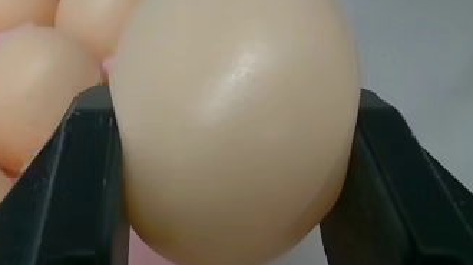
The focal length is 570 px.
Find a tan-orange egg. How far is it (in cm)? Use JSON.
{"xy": [235, 88], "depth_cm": 7.0}
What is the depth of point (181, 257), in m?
0.078
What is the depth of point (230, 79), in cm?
7.0
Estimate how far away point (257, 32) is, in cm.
7.2
